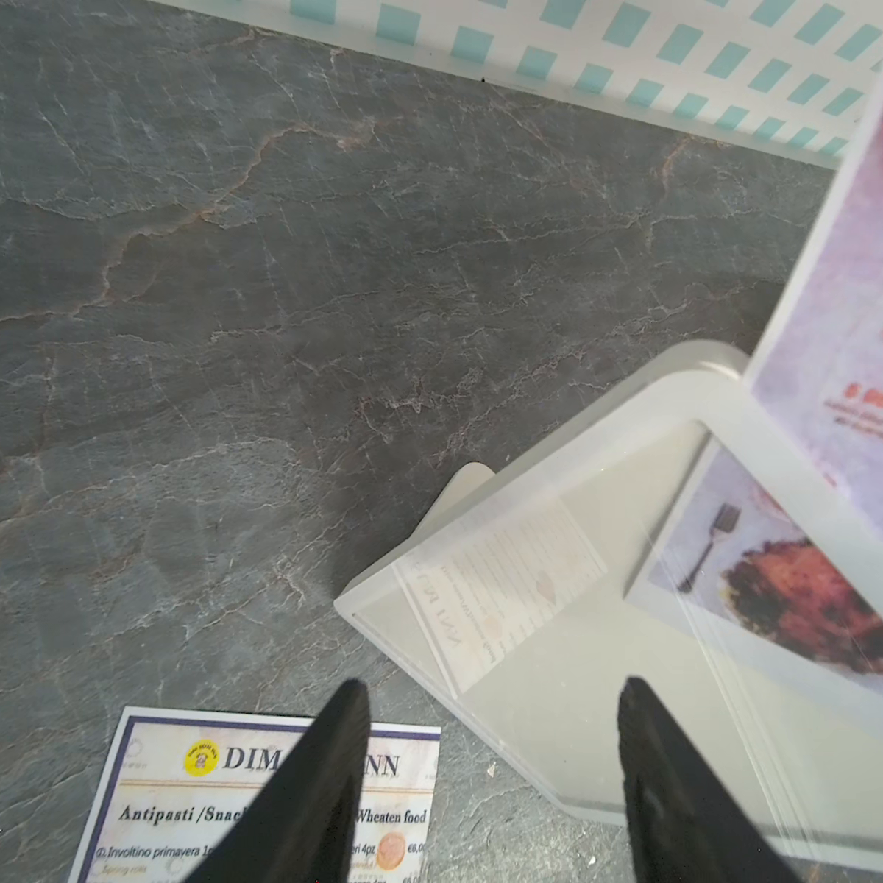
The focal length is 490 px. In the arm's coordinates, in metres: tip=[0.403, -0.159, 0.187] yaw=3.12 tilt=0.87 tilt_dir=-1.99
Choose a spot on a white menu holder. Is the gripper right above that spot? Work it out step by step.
White menu holder: at (863, 786)
Where the gripper would land: (345, 644)
Error right in the picture: about 0.121 m
Error up in the picture: about -0.029 m
Picture right, in the arm's axes = (cos(yaw), sin(yaw)) = (cos(3.12), sin(3.12)) = (-1.000, 0.022)
Picture up, in the arm's axes = (-sin(yaw), cos(yaw)) = (-0.022, -1.000)
Move = error right * picture right + error up * picture up = 0.121 * (-1.000, 0.022) + (-0.029) * (-0.022, -1.000) = (-0.120, 0.032) m
New position = tip + move = (0.403, -0.159) + (-0.120, 0.032) = (0.283, -0.127) m
Distance to move = sqrt((-0.120)^2 + 0.032^2) = 0.124 m
Lined up (within 0.02 m)? 0.124 >= 0.02, so no
